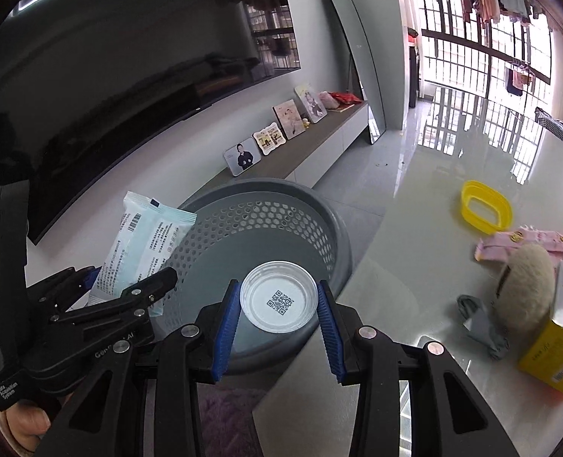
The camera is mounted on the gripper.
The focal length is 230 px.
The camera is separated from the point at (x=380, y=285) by 17.0 cm.
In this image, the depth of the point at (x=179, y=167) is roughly 85.4 cm.
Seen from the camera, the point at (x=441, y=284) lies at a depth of 15.7 cm.
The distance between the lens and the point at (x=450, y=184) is 23.9 cm.
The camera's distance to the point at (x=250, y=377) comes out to 17.7 cm.
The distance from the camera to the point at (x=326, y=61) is 143.6 cm.
